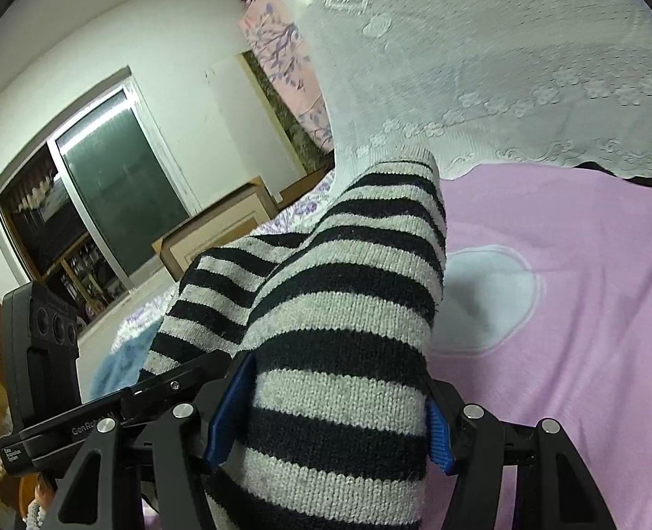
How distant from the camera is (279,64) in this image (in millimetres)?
1115

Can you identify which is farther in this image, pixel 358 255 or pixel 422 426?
pixel 358 255

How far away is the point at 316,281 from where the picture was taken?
0.379 ft

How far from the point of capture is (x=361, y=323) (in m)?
0.095

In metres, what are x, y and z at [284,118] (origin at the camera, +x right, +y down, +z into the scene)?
(-0.222, -0.784, 1.364)

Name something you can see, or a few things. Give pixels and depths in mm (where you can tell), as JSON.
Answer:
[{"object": "striped garment", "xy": [342, 293], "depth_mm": 106}, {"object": "wooden cabinet", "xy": [218, 233], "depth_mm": 1371}, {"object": "dark window", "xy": [113, 178]}]

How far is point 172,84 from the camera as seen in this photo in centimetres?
110.5

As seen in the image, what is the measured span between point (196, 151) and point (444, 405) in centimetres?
153.4

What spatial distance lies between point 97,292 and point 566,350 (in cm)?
218.4

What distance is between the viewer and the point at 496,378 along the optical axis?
17.1 cm

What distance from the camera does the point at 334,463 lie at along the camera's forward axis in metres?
0.065

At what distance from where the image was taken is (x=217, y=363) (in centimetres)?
14.5

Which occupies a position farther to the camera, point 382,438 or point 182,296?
point 182,296

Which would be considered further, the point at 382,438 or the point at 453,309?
the point at 453,309

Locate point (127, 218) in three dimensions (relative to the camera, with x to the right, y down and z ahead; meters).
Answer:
(-1.086, -0.274, 1.260)

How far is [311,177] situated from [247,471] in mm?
1526

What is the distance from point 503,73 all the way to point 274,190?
1.267 m

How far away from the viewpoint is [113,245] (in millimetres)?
1250
